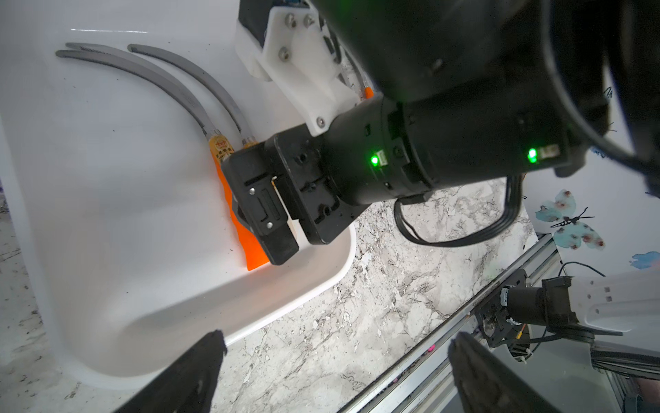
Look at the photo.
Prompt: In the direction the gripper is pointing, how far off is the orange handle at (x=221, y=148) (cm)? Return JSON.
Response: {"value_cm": 19.5}

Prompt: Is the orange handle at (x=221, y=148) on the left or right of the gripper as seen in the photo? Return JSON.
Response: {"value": "left"}

